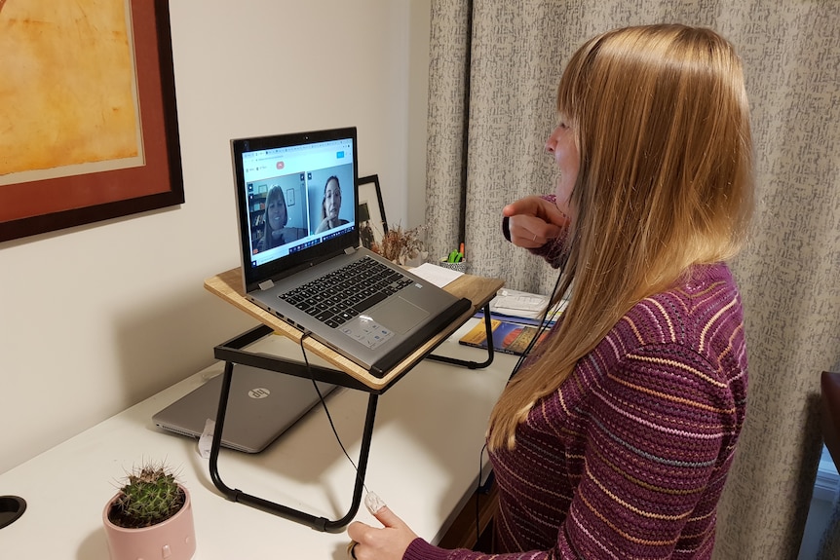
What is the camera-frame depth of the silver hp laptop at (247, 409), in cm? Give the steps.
Edges: (153, 421), (318, 400)
Physical size across the view ≈ 30.2 cm
Size in pixels = sqrt((318 - 153)^2 + (421 - 400)^2) = 166 px
Focal length ≈ 620 px
Depth = focal length * physical size / size in pixels = 620 * 30.2 / 166 = 112.8 cm
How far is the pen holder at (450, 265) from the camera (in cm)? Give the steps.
Edges: (439, 262), (466, 268)
Physical size across the view ≈ 8.2 cm
Size in pixels = sqrt((466 - 439)^2 + (268 - 262)^2) = 28 px
Depth = focal length * physical size / size in pixels = 620 * 8.2 / 28 = 181.6 cm
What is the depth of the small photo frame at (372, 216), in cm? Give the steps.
Edges: (364, 176), (373, 248)
Physical size across the view ≈ 20.7 cm
Size in pixels = sqrt((373 - 364)^2 + (248 - 176)^2) = 73 px
Depth = focal length * physical size / size in pixels = 620 * 20.7 / 73 = 175.8 cm
